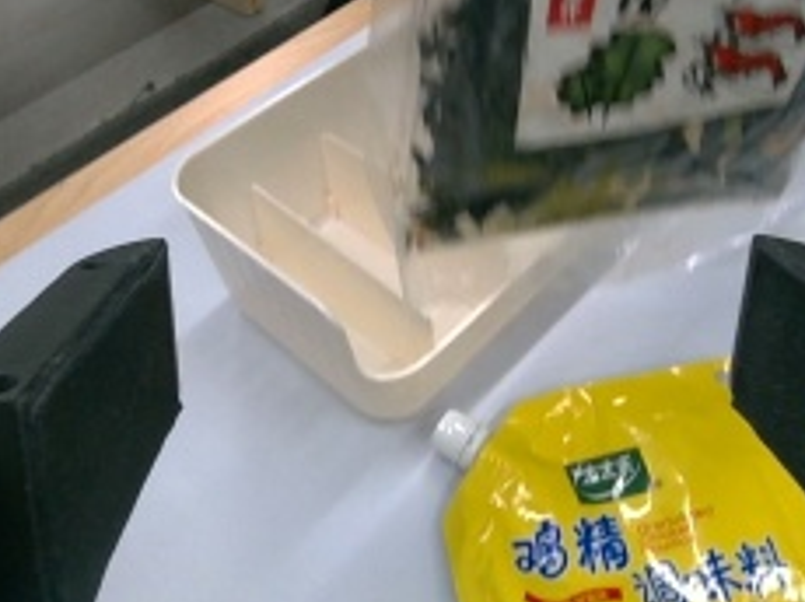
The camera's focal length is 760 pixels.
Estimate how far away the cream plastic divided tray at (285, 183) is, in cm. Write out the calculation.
Physical size: about 17.4 cm
Edge pixels: (246, 119), (506, 364)
Size in the image = sqrt((506 - 246)^2 + (364 - 119)^2) = 357 px
Depth = focal length * physical size / size in the image = 760 * 17.4 / 357 = 37.0 cm
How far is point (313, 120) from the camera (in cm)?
39.6
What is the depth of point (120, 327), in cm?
8.1
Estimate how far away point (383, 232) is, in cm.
41.2
